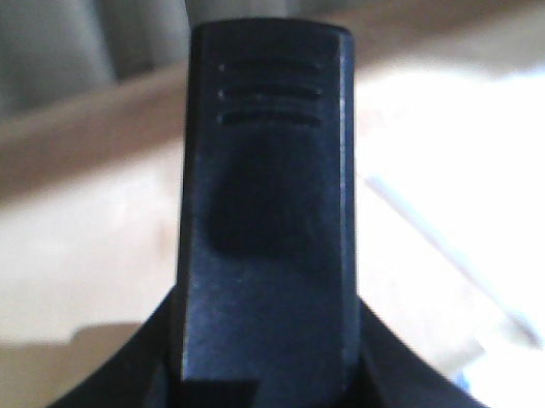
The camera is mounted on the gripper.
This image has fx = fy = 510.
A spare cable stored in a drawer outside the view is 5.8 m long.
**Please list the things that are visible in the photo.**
The photo shows a long black object with a rounded top, a pale brown surface with a darker brown band, a bright white area, a thin grey strip and a grey backdrop.

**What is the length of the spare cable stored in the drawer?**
The spare cable is 5.8 m long.

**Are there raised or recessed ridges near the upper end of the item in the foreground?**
Yes, there are ridges near its upper end.

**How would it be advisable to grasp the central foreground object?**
It would be advisable to grasp it gently but firmly by its two long sides, keeping it steady.

**What's the distance from my viewpoint to the point at [271, 205]? Tell me briefly.**
The point at [271, 205] sits about 0.090 m away.

